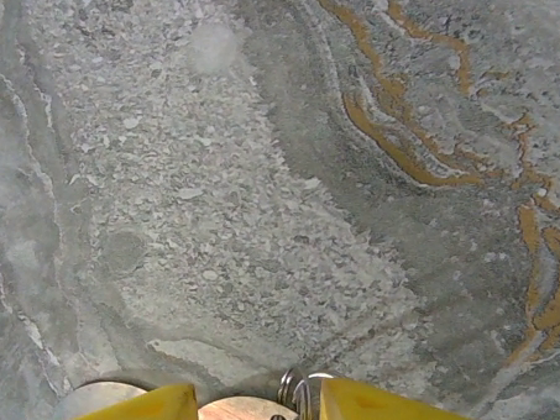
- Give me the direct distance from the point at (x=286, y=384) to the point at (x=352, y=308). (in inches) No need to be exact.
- About 1 in, straight-line.
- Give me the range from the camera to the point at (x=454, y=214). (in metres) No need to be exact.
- The camera is 0.11 m from the point at (x=454, y=214).
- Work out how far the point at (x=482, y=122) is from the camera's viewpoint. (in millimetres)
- 105 mm from the camera.
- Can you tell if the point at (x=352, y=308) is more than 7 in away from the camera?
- No.
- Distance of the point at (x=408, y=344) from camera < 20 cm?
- Yes.
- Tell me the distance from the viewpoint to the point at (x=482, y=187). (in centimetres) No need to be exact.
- I'd say 11 cm.
